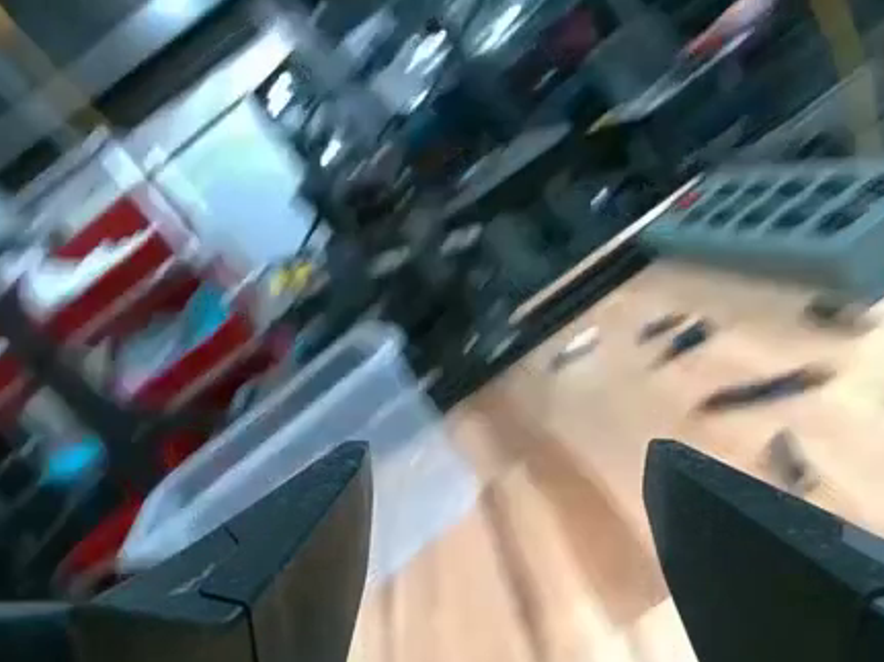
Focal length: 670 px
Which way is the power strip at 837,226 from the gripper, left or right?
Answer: right
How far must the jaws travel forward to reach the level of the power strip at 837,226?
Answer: 366 mm
